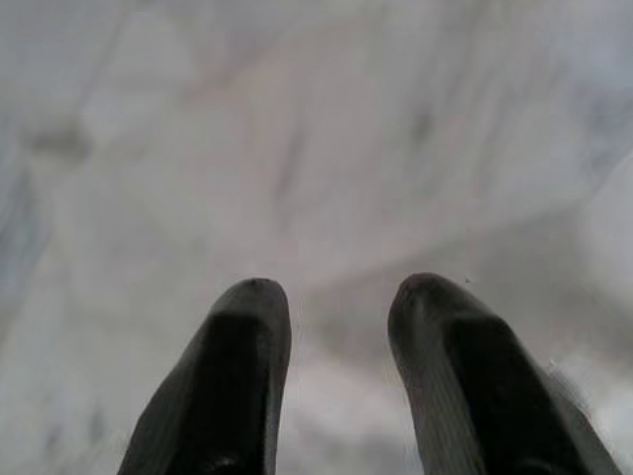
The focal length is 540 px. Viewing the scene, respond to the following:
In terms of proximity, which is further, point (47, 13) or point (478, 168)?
point (47, 13)

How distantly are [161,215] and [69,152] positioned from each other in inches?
6.93

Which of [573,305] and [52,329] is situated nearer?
[573,305]

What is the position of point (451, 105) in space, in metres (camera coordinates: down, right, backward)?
(-0.167, 0.171, -0.688)

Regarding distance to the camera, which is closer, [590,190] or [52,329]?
[590,190]

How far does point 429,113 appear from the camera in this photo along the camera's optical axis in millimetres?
694

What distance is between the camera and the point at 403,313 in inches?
3.81

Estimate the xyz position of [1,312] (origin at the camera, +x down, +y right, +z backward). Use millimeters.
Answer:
(115, -487, -804)

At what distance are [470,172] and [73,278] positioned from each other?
0.59m

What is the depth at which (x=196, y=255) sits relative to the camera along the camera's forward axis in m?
0.77

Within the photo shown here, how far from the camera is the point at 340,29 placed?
0.76 meters

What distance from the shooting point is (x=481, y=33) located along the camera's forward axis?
688 millimetres

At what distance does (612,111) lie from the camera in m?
0.65

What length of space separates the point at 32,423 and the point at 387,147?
2.189 ft

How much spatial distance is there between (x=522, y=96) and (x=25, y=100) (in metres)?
0.72

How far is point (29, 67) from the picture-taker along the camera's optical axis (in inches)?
32.21

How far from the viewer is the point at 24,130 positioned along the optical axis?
813mm

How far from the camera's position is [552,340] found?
0.64 metres

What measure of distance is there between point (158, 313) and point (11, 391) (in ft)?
0.90

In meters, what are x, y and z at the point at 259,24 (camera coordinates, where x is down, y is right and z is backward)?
(-0.310, -0.083, -0.786)

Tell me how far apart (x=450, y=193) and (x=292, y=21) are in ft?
1.12
